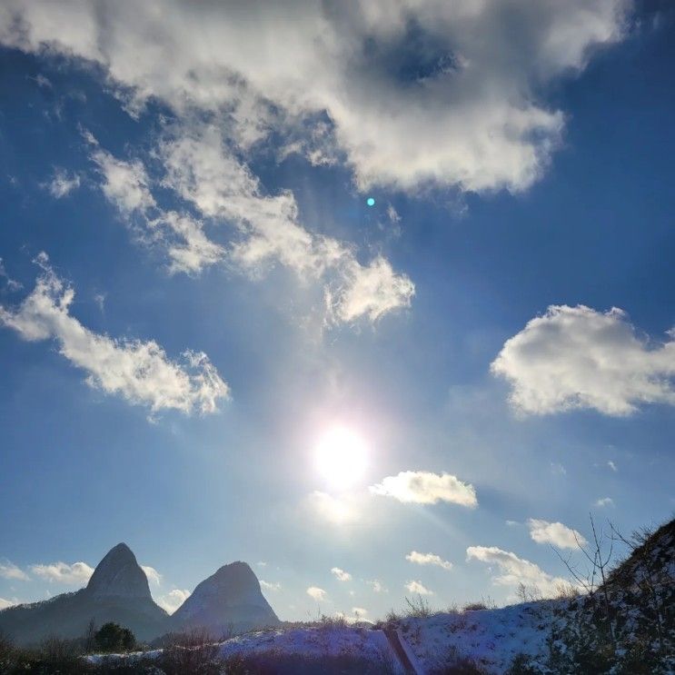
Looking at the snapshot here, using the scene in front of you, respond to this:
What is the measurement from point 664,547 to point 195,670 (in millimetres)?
27644

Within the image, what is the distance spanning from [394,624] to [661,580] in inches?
683

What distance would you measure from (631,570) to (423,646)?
13549mm

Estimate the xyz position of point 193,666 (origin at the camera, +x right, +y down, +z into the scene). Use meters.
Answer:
(-7.89, 18.09, 26.91)

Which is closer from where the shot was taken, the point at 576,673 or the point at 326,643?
the point at 576,673

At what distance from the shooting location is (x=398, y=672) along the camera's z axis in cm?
2848

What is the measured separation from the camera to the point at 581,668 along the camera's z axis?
24047mm

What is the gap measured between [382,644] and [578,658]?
11.9 metres

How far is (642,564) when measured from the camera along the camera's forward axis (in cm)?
2839

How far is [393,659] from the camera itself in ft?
98.4

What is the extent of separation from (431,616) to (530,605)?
6804 mm

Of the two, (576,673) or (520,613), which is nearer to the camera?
(576,673)

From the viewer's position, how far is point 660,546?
29.2 m

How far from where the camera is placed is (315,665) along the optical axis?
2889 cm

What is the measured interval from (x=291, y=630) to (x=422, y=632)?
877 centimetres

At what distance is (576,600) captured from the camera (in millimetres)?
29844

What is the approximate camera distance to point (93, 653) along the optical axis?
30094mm

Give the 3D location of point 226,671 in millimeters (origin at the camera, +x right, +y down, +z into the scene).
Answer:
(-6078, 18334, 26828)

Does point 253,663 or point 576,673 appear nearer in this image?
point 576,673

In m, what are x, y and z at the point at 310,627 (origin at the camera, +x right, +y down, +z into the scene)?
(-1.87, 19.86, 33.53)

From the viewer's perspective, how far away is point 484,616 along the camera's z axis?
32.2m
